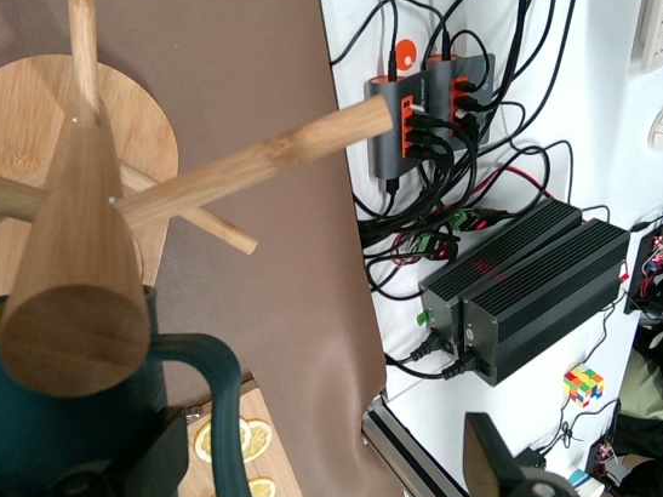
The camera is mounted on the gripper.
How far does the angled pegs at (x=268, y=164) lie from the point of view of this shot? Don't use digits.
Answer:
fifteen centimetres
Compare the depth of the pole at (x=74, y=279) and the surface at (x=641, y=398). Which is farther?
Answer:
the surface at (x=641, y=398)
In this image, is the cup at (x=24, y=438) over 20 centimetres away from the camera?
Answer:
no
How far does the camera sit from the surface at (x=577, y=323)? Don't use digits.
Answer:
sixty-one centimetres
